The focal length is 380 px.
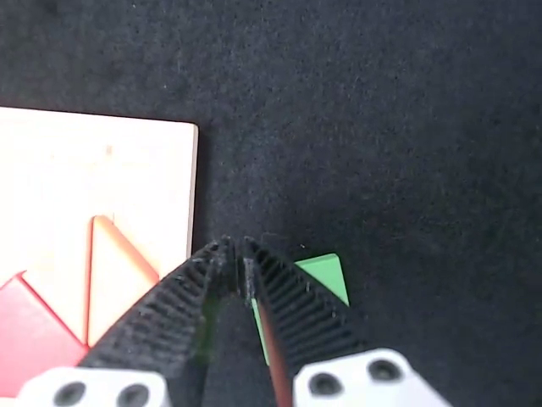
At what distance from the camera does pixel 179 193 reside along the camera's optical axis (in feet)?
0.480

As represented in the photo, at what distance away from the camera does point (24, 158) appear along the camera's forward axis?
14.9cm

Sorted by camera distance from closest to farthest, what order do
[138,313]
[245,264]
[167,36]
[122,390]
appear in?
[122,390]
[138,313]
[245,264]
[167,36]

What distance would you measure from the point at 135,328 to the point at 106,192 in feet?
0.244

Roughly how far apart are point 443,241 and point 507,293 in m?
0.034

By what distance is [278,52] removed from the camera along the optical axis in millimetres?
149

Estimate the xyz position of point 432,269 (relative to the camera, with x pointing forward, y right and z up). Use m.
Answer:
(0.155, 0.067, -0.029)

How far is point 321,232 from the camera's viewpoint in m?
0.154

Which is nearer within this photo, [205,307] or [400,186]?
[205,307]

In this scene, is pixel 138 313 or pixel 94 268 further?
pixel 94 268

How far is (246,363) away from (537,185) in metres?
0.136

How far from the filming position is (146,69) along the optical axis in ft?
0.489

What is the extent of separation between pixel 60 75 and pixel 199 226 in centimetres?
7.9

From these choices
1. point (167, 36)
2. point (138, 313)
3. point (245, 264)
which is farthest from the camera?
point (167, 36)

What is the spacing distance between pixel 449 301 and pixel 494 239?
0.031 m

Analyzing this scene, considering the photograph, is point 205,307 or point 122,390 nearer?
point 122,390

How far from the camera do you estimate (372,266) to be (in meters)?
0.155

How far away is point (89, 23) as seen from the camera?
0.148 metres

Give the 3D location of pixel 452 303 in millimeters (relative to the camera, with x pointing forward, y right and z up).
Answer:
(156, 75, -43)

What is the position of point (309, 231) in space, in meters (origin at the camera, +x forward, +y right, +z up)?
(0.154, 0.017, -0.013)

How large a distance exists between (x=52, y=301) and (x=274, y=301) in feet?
0.308

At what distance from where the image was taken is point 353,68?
0.150 meters

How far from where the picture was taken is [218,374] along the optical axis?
15.6cm
